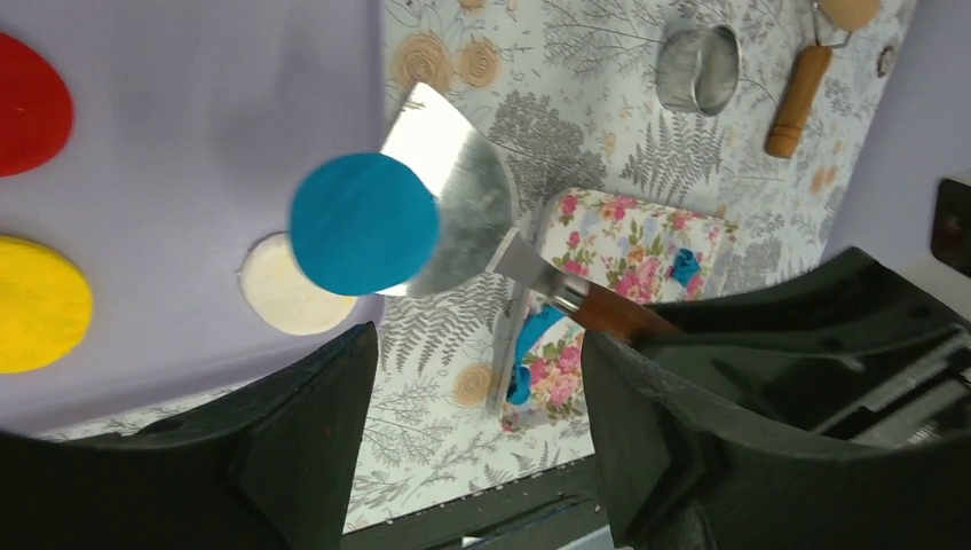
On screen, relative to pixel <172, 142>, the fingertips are lower.
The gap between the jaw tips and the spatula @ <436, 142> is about 3 in.
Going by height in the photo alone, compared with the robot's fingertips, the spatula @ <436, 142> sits higher.
